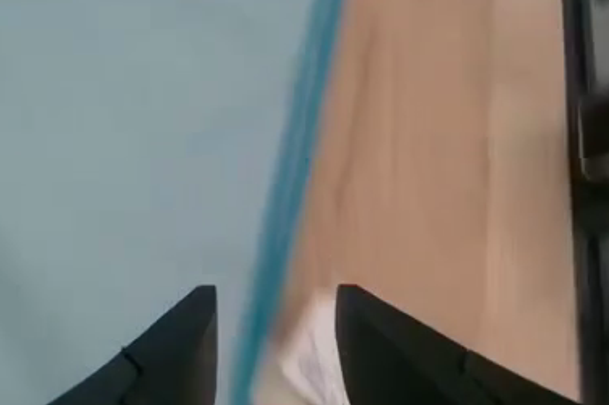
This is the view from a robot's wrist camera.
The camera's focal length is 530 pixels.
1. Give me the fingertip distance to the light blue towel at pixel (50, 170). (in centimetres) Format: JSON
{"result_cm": 12.0}
